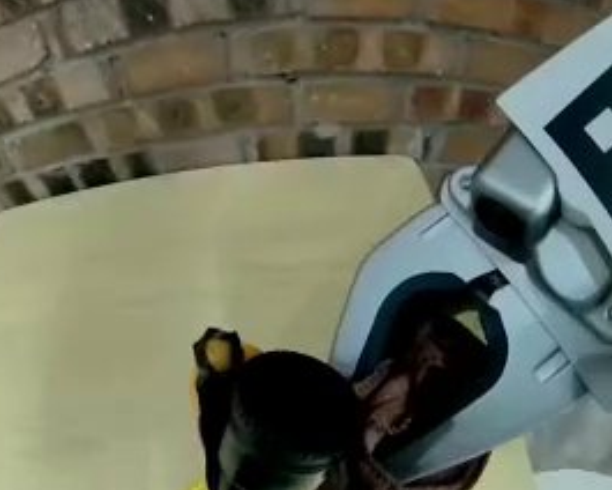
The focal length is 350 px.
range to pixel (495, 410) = 10.4 centimetres
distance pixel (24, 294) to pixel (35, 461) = 19.5 centimetres
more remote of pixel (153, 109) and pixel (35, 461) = pixel (153, 109)
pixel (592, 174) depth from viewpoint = 7.9 centimetres
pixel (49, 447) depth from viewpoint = 21.9 centimetres
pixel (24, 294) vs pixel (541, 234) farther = pixel (24, 294)
